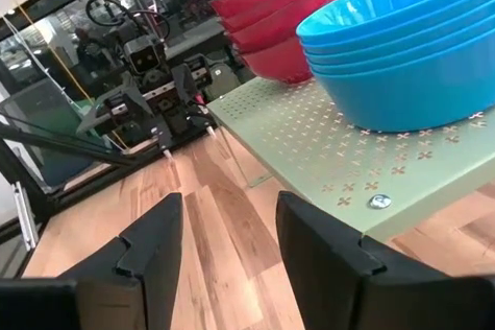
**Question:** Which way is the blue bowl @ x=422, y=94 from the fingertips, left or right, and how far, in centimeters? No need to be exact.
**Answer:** 10 cm to the right.

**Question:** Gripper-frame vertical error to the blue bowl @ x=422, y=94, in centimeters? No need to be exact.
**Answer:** 2 cm up.

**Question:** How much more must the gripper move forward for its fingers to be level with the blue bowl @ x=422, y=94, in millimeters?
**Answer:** About 71 mm.

